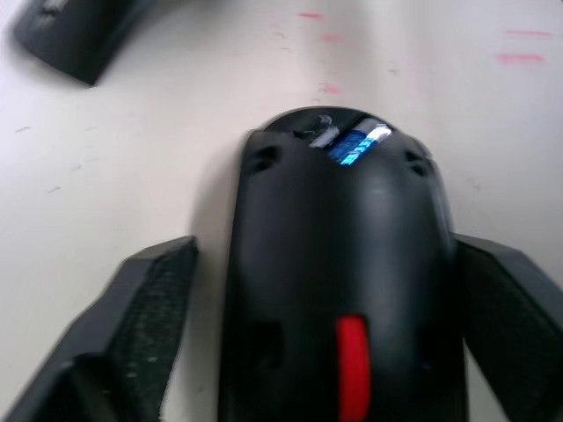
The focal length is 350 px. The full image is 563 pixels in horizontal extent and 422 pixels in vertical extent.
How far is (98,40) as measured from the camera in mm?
135

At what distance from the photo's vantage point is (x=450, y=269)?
8.5cm

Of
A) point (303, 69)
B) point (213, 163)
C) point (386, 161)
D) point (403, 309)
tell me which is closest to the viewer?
point (403, 309)

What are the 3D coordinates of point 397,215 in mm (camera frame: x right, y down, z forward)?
(29, 1, 88)

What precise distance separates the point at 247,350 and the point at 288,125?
0.219 ft

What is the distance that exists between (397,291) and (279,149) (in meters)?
0.05

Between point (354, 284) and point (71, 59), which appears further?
point (71, 59)

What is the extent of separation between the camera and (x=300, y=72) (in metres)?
0.15

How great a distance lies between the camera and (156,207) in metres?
0.11

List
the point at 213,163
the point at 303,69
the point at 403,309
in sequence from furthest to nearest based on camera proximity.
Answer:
the point at 303,69, the point at 213,163, the point at 403,309

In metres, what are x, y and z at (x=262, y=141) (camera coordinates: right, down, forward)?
(-0.006, -0.021, 0.100)

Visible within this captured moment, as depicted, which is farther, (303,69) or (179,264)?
(303,69)

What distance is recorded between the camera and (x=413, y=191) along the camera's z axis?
0.308 feet

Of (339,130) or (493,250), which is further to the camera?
(339,130)

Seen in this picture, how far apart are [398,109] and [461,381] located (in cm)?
10.1

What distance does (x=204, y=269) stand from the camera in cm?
10.1

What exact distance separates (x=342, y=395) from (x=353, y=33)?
157 mm

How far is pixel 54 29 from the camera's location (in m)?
0.13

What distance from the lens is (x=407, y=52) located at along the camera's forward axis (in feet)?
0.52

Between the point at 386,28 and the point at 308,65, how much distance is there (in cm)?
4.9

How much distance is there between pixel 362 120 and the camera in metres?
0.11

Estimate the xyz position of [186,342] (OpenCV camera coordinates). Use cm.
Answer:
(-2.5, 3.4, 8.9)
